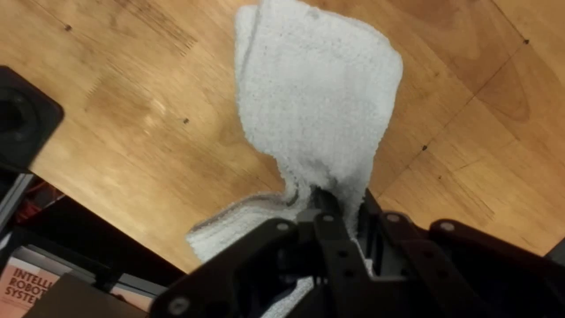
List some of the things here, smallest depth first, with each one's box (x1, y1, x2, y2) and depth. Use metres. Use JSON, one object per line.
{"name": "black plastic base", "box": [0, 66, 64, 173], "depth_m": 0.320}
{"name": "book", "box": [0, 246, 165, 318], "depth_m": 0.683}

